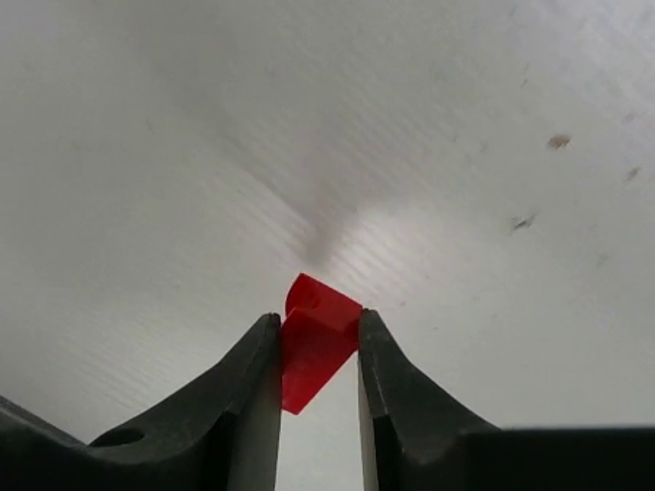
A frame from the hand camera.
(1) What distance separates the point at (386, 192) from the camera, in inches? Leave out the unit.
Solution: 6.9
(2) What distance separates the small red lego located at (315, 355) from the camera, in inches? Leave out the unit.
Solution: 5.9
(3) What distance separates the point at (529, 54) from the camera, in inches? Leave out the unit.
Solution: 6.0
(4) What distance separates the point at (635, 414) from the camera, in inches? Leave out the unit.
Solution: 8.1
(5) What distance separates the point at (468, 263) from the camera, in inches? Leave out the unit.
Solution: 7.2
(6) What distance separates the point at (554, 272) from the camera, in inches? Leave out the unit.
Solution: 7.2
